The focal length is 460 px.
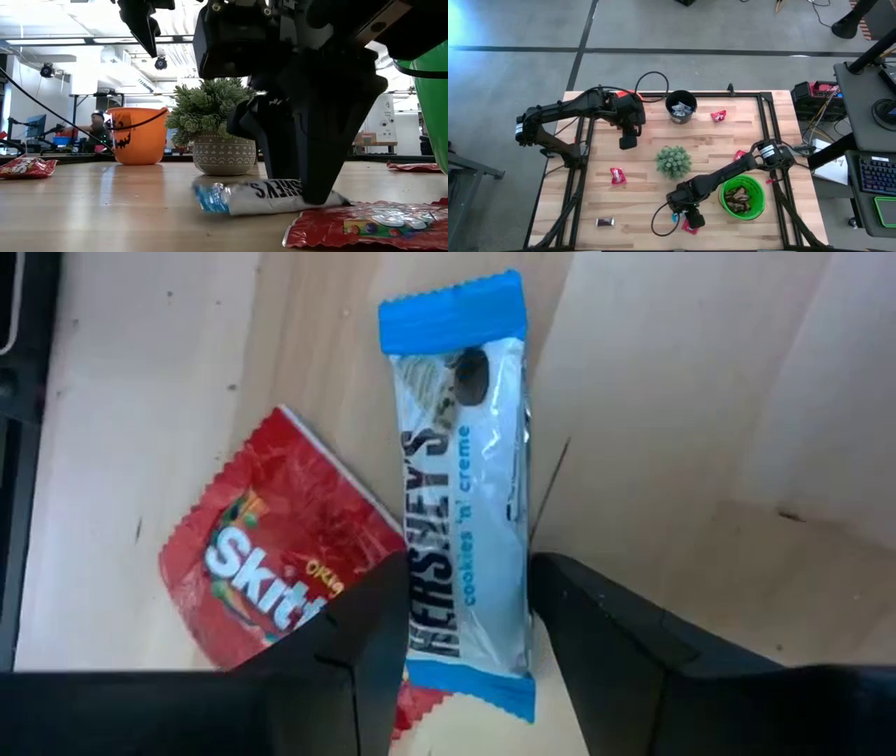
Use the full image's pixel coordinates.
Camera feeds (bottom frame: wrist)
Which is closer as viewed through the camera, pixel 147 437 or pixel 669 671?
pixel 669 671

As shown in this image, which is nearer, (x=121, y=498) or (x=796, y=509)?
(x=796, y=509)

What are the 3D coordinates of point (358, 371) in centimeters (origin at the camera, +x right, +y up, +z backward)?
(-2.1, 3.1, -10.7)

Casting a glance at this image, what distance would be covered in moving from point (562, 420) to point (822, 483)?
0.166ft

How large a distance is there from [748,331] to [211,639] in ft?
0.47

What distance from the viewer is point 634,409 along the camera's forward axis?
0.09 metres

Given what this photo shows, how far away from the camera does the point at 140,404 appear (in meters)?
0.12

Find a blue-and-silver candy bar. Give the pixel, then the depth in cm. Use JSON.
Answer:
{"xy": [462, 518], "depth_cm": 9.5}

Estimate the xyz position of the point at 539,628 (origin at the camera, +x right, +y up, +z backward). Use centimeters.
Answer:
(2.1, -2.9, -10.4)

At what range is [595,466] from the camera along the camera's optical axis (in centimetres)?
9.7

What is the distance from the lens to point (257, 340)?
11.2cm

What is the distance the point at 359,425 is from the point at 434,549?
0.115 ft

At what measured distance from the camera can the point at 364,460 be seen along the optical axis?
0.11m

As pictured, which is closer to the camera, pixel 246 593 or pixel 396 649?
pixel 396 649

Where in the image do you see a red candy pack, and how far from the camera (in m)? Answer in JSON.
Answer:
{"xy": [282, 603], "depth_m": 0.115}

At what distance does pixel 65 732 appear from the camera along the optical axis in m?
0.03

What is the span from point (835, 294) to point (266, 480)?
0.12 m

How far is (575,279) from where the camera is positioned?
0.304ft

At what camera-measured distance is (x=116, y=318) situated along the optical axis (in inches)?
4.82
